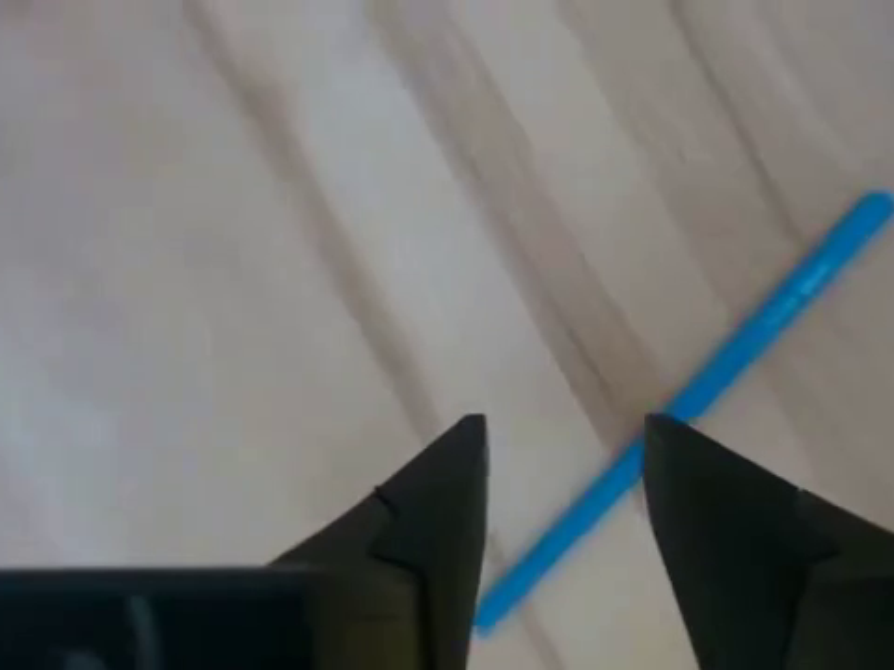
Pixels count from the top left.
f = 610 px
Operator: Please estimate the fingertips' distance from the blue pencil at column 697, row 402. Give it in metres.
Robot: 0.067 metres in a straight line.
